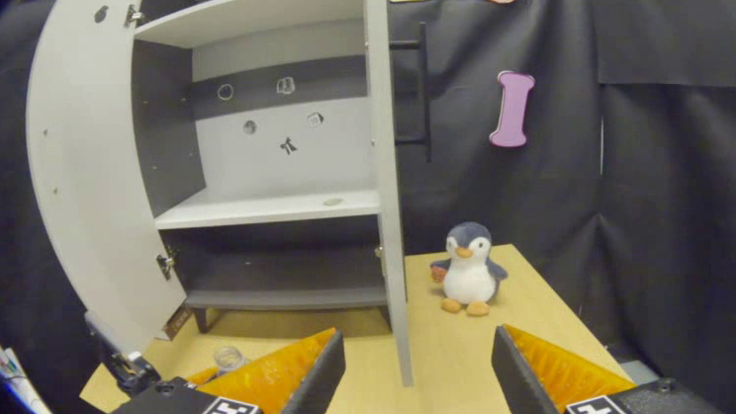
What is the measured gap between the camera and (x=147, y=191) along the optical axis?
0.55 meters

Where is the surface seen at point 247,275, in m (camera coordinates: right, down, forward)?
(-0.314, 0.196, 0.755)

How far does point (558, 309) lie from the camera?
27.56 inches

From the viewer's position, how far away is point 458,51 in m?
0.87

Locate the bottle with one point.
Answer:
[230, 358]

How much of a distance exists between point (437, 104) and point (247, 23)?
0.64m

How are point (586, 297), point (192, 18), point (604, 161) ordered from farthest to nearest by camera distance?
point (586, 297) > point (604, 161) > point (192, 18)

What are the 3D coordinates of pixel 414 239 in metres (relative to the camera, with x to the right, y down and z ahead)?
(0.160, 0.131, 1.092)

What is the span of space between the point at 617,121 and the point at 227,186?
1208mm

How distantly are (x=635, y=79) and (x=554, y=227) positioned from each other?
2.229 feet

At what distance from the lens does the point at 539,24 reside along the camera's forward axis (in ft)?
2.54

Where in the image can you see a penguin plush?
(470, 267)

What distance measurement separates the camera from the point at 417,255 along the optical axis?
1087mm

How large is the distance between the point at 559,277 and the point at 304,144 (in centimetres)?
110.1

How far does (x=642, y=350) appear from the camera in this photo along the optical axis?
72.0 cm

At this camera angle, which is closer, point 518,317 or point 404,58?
point 518,317

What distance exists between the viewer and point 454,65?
0.89m

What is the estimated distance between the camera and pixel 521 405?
82mm
